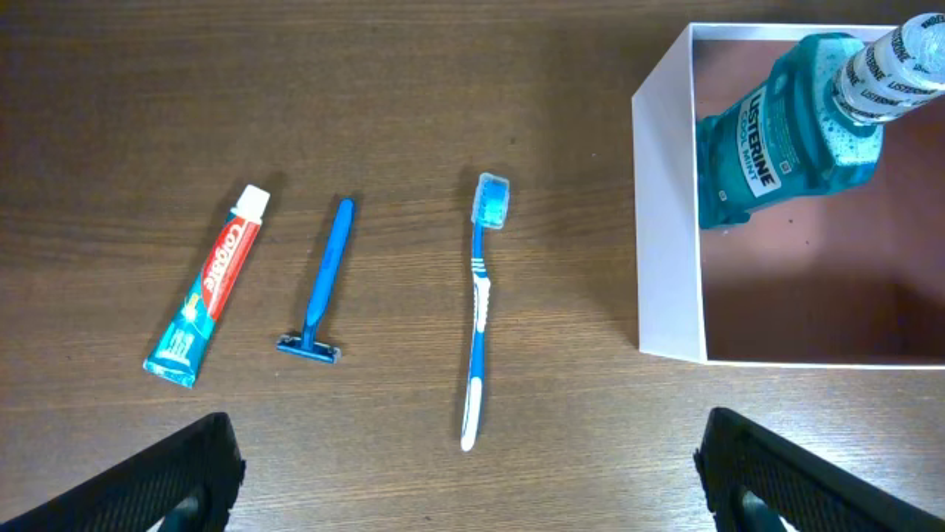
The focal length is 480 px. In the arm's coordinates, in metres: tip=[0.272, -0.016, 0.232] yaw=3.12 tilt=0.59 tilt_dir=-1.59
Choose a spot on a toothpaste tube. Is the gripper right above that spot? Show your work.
Toothpaste tube: at (174, 359)
Where the gripper would land: (470, 363)
Gap right in the image ≈ -0.197 m
Gap up in the image ≈ 0.000 m
Image right, in the arm's axes = (cos(yaw), sin(yaw)) = (cos(3.12), sin(3.12)) = (-1.000, 0.022)
Image up, in the arm's axes = (-sin(yaw), cos(yaw)) = (-0.022, -1.000)
Move = gap right · image right + gap up · image up = -0.197 · (-1.000, 0.022) + 0.000 · (-0.022, -1.000) = (0.197, -0.004) m
New position = tip + move = (0.272, -0.016) + (0.197, -0.004) = (0.469, -0.020) m
Length of the move = √(0.197² + (-0.004)²) = 0.197 m
Lined up (within 0.02 m)? 0.197 ≥ 0.02, so no
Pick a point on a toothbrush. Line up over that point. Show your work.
Toothbrush: at (490, 204)
Where the gripper would land: (470, 363)
Gap right in the image ≈ 0.014 m
Gap up in the image ≈ 0.109 m
Image right, in the arm's axes = (cos(yaw), sin(yaw)) = (cos(3.12), sin(3.12)) = (-1.000, 0.022)
Image up, in the arm's axes = (-sin(yaw), cos(yaw)) = (-0.022, -1.000)
Move = gap right · image right + gap up · image up = 0.014 · (-1.000, 0.022) + 0.109 · (-0.022, -1.000) = (-0.016, -0.109) m
New position = tip + move = (0.272, -0.016) + (-0.016, -0.109) = (0.256, -0.125) m
Length of the move = √((-0.016)² + (-0.109)²) = 0.110 m
Lined up before the move (within 0.02 m)? 0.110 ≥ 0.02, so no
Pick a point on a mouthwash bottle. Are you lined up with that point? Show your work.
Mouthwash bottle: at (792, 145)
Where the gripper would land: (470, 363)
Gap right in the image ≈ 0.157 m
Gap up in the image ≈ 0.113 m
Image right, in the arm's axes = (cos(yaw), sin(yaw)) = (cos(3.12), sin(3.12)) = (-1.000, 0.022)
Image up, in the arm's axes = (-sin(yaw), cos(yaw)) = (-0.022, -1.000)
Move = gap right · image right + gap up · image up = 0.157 · (-1.000, 0.022) + 0.113 · (-0.022, -1.000) = (-0.159, -0.110) m
New position = tip + move = (0.272, -0.016) + (-0.159, -0.110) = (0.113, -0.126) m
Length of the move = √((-0.159)² + (-0.110)²) = 0.193 m
Lined up (within 0.02 m)? 0.193 ≥ 0.02, so no
